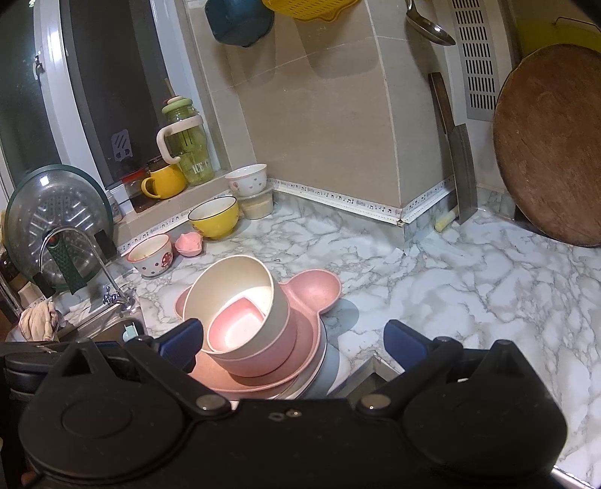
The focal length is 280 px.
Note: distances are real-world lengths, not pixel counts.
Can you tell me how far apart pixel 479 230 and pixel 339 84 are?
0.38 metres

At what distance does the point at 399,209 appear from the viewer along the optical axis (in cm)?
44.5

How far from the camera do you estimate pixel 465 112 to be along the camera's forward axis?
44.6cm

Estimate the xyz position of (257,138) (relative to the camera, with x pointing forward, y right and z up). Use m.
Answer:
(0.709, -0.102, 0.316)

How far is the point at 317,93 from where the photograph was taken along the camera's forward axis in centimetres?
45.1

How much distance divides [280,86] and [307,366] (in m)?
0.53

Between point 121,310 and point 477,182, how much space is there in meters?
0.85

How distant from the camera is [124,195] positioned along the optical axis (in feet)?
2.15

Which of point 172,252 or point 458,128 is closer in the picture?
point 458,128

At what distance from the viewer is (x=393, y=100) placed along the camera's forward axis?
0.35 meters

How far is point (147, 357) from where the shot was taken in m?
0.07

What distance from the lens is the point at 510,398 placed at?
0.05 metres

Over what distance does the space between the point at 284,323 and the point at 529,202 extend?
0.49 m

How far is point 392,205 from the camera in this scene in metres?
0.46

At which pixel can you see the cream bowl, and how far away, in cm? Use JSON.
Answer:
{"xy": [233, 282], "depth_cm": 31.7}

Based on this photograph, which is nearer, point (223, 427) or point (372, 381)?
point (223, 427)

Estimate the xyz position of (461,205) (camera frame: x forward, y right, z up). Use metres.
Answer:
(0.482, 0.333, 0.099)

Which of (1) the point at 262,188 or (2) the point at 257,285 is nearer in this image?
(2) the point at 257,285
